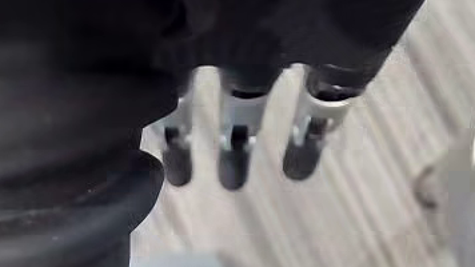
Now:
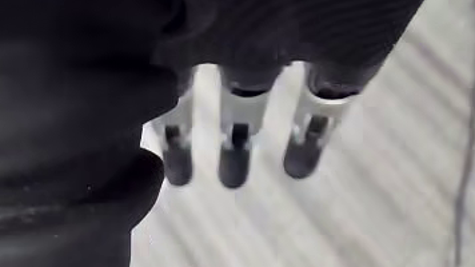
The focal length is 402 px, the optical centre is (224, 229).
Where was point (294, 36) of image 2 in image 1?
on the gripper
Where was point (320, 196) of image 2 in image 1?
out of view
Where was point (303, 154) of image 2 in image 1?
on the gripper
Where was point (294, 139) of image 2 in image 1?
on the gripper
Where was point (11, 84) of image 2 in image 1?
on the gripper
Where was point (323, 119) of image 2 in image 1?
on the gripper
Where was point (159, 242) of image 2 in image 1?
hidden
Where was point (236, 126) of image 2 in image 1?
on the gripper
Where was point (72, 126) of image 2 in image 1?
on the gripper
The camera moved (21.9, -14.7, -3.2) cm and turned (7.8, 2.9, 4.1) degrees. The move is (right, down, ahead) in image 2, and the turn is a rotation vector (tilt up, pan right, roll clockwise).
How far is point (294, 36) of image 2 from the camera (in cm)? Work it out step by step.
Same point in image 1: it moves with the camera, so can't triangulate
Depth by eye ≈ 8.4 cm
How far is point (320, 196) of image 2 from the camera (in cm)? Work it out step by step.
Same point in image 1: out of view, so can't triangulate
Depth by eye ≈ 60.8 cm
